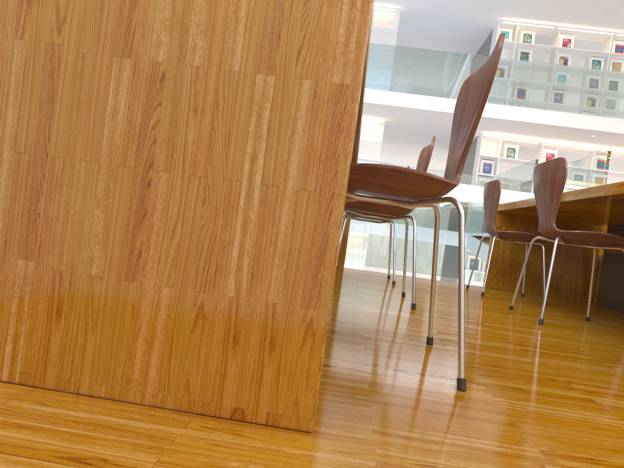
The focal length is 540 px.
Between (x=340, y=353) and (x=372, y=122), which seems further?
(x=372, y=122)

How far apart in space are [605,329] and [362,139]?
776cm

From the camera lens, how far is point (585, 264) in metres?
3.86

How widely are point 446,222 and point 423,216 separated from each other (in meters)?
0.18

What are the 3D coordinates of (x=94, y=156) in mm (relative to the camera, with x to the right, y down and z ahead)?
(-290, -103, 720)

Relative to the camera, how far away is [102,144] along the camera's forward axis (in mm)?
719

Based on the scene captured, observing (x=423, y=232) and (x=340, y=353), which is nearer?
(x=340, y=353)

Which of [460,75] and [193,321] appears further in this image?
[460,75]

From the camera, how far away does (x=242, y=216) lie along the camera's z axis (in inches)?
27.8

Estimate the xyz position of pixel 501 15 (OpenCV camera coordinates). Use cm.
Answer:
(329, -379, 938)

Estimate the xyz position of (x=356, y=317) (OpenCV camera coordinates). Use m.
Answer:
(0.14, 0.26, 1.72)

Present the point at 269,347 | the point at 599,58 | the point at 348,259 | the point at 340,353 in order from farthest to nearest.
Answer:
the point at 599,58, the point at 348,259, the point at 340,353, the point at 269,347

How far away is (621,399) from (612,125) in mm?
8464

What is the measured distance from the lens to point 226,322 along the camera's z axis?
71 centimetres

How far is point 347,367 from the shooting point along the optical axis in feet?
3.51

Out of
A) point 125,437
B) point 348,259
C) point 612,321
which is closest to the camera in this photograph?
point 125,437

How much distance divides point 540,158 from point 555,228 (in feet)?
26.4

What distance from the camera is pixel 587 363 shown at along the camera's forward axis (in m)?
1.47

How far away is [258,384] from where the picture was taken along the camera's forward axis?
70cm

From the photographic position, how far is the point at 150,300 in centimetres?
71

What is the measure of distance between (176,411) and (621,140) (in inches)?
383

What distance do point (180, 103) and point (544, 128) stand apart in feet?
29.6

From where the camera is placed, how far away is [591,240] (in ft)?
7.33
